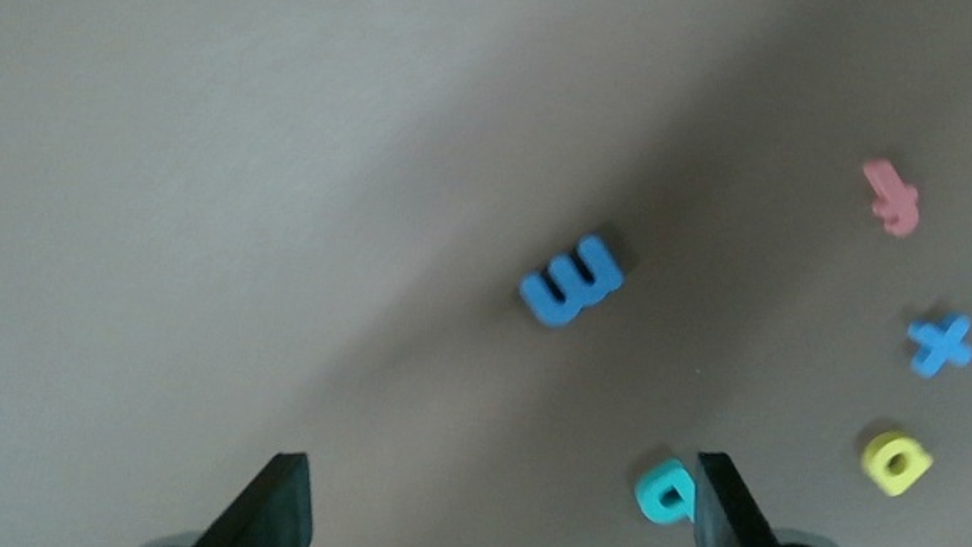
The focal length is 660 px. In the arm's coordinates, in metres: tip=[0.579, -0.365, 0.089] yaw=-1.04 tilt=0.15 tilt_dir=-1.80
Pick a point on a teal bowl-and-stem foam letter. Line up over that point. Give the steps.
Teal bowl-and-stem foam letter: pixel (665, 490)
Going straight down, the gripper lands at: (491, 328)
Error right in the image ≈ 0.072 m
Error up in the image ≈ -0.077 m
Image right, in the arm's axes = (cos(yaw), sin(yaw)) = (cos(-1.04), sin(-1.04)) = (0.506, -0.862)
Image up, in the arm's axes = (-sin(yaw), cos(yaw)) = (0.862, 0.506)
Move = error right · image right + error up · image up = 0.072 · (0.506, -0.862) + (-0.077) · (0.862, 0.506) = (-0.030, -0.101) m
New position = tip + move = (0.579, -0.365) + (-0.030, -0.101) = (0.549, -0.466) m
Length of the move = √((-0.030)² + (-0.101)²) = 0.105 m
Lined up already (within 0.02 m)? 0.105 ≥ 0.02, so no
